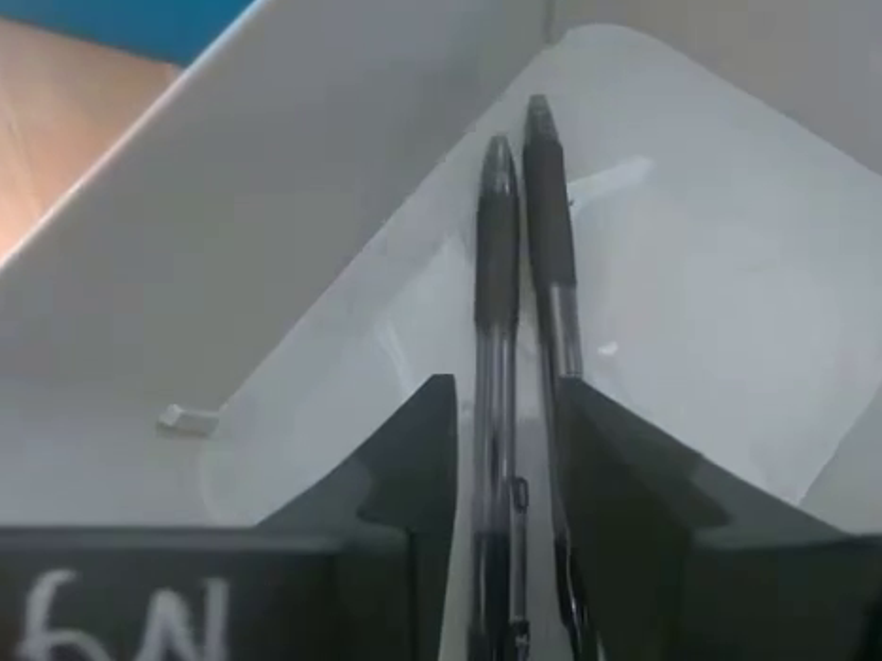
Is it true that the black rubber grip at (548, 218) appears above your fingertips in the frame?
yes
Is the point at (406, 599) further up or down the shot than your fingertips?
down
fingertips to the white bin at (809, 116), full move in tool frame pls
right: 8.7 centimeters, up: 4.9 centimeters and forward: 7.5 centimeters
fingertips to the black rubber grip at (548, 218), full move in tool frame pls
right: 1.6 centimeters, up: 2.5 centimeters and forward: 5.7 centimeters
